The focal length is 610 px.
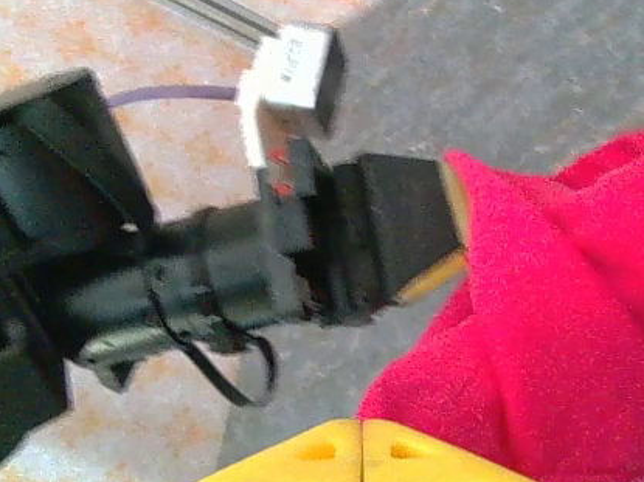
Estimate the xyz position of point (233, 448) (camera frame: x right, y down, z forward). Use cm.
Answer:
(-10.0, 23.7, 70.7)

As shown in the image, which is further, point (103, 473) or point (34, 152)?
point (103, 473)

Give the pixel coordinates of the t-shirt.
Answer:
(638, 321)

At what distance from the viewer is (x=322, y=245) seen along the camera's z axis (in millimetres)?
238

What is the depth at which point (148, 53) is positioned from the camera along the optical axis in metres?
0.785

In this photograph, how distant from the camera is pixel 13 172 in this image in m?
0.221

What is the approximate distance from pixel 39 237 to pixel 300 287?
0.101 m

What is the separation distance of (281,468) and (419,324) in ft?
1.388

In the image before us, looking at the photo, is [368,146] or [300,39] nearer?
[300,39]

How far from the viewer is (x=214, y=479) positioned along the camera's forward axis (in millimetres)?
74

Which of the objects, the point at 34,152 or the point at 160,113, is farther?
the point at 160,113

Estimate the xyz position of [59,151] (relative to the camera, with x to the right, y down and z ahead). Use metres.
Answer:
(-0.094, -0.032, 0.223)

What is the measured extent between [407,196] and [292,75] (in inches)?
2.85

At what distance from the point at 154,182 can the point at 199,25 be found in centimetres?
22.7

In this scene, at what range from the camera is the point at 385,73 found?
0.647 m

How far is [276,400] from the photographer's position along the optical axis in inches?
25.64

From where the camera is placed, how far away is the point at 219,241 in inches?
9.66

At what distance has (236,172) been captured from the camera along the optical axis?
2.736 feet
